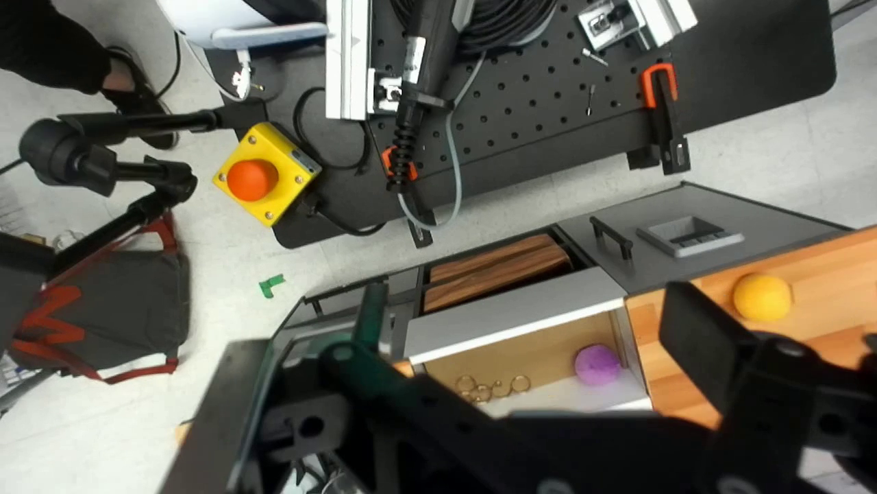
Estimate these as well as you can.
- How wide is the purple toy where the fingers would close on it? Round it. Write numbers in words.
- Eight centimetres.
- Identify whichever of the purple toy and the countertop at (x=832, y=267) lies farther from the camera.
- The purple toy.
